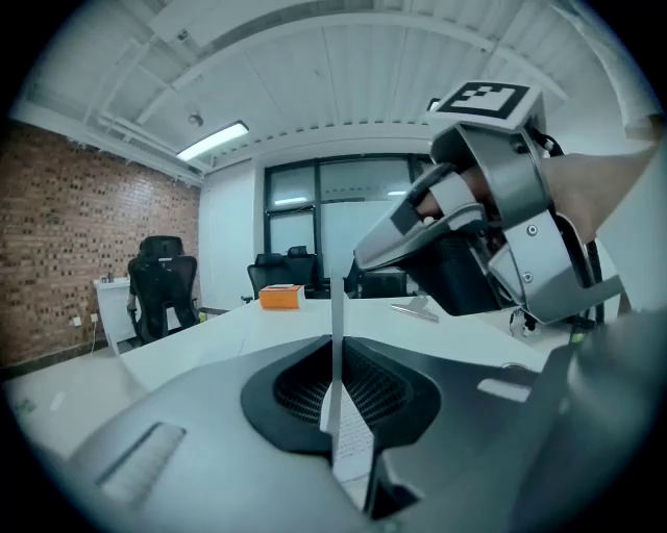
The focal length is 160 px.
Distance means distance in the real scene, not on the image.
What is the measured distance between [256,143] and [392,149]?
7.261ft

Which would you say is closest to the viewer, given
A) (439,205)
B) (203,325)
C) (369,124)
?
(439,205)

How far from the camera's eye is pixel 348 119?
1776mm

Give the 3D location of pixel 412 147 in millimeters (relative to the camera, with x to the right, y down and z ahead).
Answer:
(1216, -1812, 2023)

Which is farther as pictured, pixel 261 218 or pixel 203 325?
pixel 261 218

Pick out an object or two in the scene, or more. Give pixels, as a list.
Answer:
- thin white leaf [336, 334]

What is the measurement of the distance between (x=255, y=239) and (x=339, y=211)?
1369 mm

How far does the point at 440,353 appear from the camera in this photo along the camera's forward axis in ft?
0.74

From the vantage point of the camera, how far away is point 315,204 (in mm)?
2378

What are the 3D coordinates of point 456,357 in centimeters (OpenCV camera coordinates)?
(20.7, 16.5, 20.3)

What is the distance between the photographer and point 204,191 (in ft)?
7.60

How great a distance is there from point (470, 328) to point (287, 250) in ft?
8.15

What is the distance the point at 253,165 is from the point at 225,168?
26.52 inches

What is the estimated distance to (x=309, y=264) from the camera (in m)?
2.22

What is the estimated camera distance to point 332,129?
1933 mm

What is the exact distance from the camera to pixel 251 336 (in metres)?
0.32

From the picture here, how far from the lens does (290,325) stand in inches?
15.78
